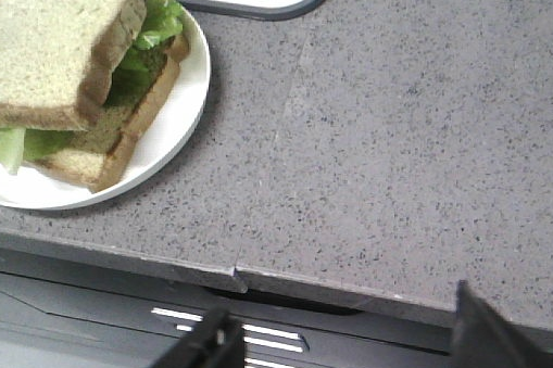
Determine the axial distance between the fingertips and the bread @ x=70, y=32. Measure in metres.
0.225 m more.
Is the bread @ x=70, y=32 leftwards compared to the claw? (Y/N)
Y
